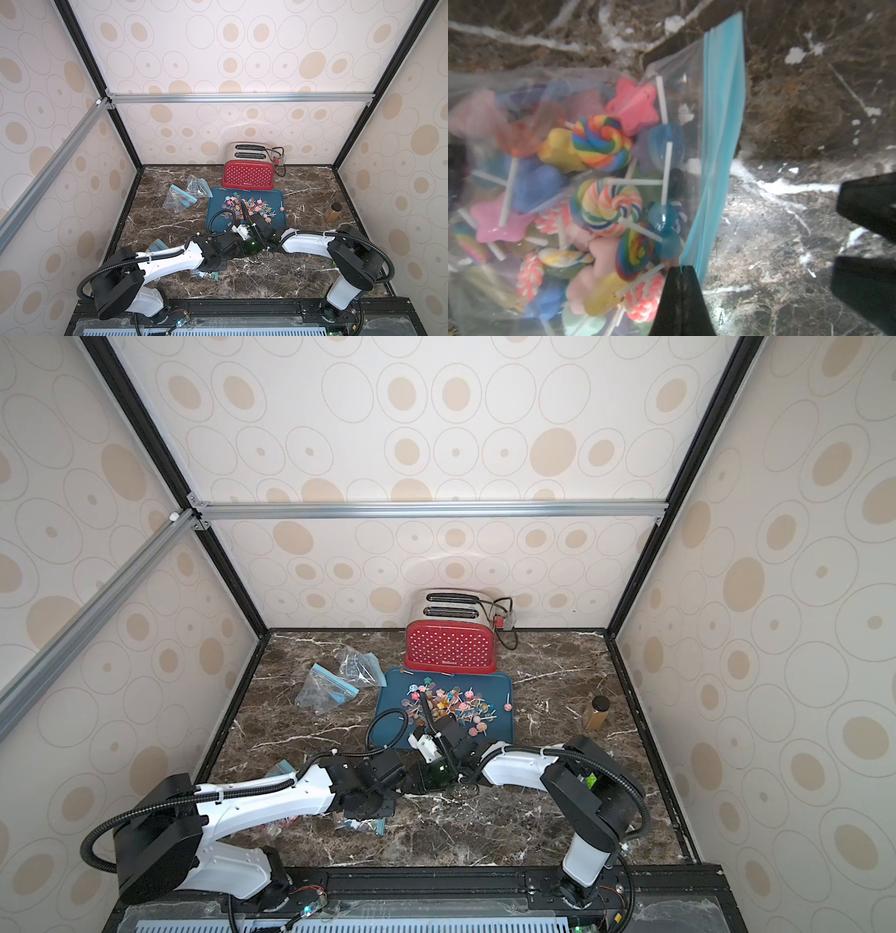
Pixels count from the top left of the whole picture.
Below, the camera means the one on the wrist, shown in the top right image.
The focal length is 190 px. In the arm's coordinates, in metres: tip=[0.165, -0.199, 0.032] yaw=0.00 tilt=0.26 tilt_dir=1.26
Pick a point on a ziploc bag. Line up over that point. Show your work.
Ziploc bag: at (693, 97)
Going straight down, the gripper lands at: (676, 247)
Offset right in the picture ≈ 0.009 m
Offset up in the picture ≈ 0.083 m
Picture right, in the arm's axes = (cos(yaw), sin(yaw)) = (cos(0.00), sin(0.00)) = (1.000, 0.000)
Picture up, in the arm's axes = (-sin(yaw), cos(yaw)) = (0.000, 1.000)
Move = offset right · picture right + offset up · picture up = 0.009 · (1.000, 0.000) + 0.083 · (0.000, 1.000) = (0.009, 0.083) m
Target = tip + move = (0.165, -0.199) + (0.009, 0.083) = (0.174, -0.116) m
Length of the move = √(0.009² + 0.083²) = 0.083 m
Lined up before moving (within 0.02 m)? 0.083 ≥ 0.02, so no
